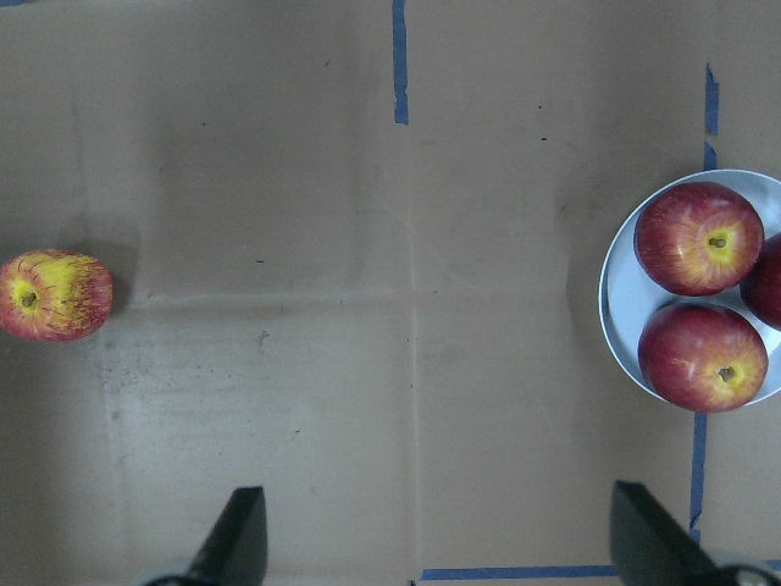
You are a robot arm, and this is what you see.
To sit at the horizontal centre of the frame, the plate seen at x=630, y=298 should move left.
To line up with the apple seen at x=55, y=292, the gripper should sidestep left.
